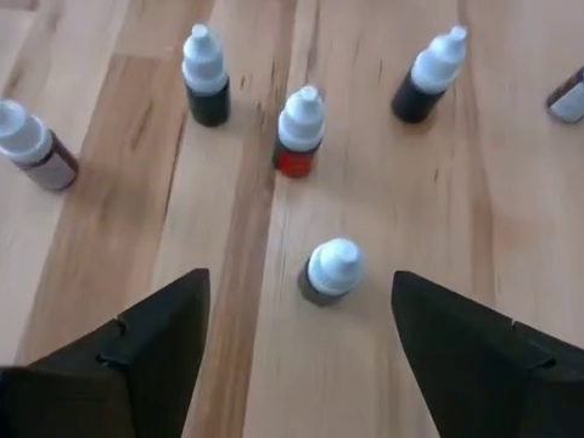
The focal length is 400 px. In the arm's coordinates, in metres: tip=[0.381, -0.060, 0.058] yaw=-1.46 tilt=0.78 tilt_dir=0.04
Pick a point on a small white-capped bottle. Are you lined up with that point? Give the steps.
Small white-capped bottle: at (331, 270)
Spot straight below the gripper: (290, 323)
Error right in the picture ≈ 0.008 m
Error up in the picture ≈ 0.010 m
Picture right, in the arm's axes = (cos(yaw), sin(yaw)) = (cos(-1.46), sin(-1.46)) = (0.111, -0.994)
Picture up, in the arm's axes = (-sin(yaw), cos(yaw)) = (0.994, 0.111)
Move = error right · picture right + error up · picture up = 0.008 · (0.111, -0.994) + 0.010 · (0.994, 0.111) = (0.011, -0.007) m
Target = tip + move = (0.381, -0.060) + (0.011, -0.007) = (0.392, -0.067) m
Length of the move = √(0.011² + (-0.007)²) = 0.013 m
Lined up (within 0.02 m)? 0.013 < 0.02, so yes
